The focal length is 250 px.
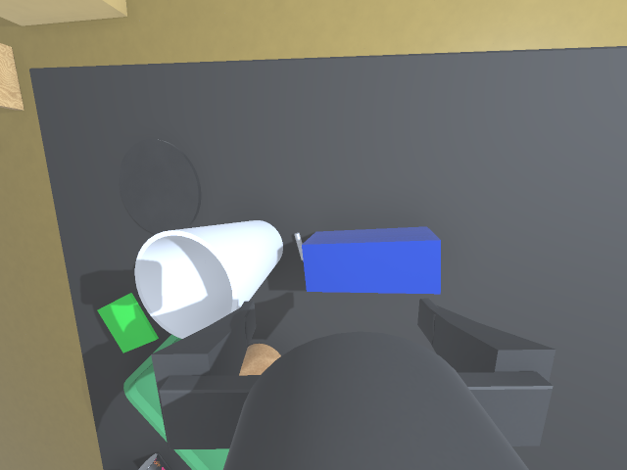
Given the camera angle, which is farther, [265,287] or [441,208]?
[265,287]

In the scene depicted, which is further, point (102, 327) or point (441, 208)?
point (102, 327)

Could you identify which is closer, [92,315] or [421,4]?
[92,315]

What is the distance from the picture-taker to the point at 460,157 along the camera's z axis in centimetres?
18.7

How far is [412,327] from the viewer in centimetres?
22.5

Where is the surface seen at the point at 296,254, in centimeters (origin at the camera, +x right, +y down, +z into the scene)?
(-1.6, 1.8, 23.7)

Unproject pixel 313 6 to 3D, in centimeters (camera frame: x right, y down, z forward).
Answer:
(0.2, -84.2, 91.3)

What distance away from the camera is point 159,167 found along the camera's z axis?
248mm

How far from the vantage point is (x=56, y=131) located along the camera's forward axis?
0.274m

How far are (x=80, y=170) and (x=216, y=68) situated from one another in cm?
20.0

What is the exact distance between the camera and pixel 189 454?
0.329 meters

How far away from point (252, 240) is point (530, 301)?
0.223 m

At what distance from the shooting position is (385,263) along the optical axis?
17.1 cm

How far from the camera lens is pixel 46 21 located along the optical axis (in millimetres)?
1170

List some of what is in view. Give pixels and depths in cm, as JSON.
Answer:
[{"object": "block", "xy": [373, 260], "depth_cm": 17.3}, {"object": "cup", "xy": [198, 277], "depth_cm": 19.8}, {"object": "tile", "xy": [127, 323], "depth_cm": 30.9}]

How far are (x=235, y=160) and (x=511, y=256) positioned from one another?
0.807 ft

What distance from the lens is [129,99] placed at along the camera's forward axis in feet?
0.799

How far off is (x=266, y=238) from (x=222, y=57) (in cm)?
116.3
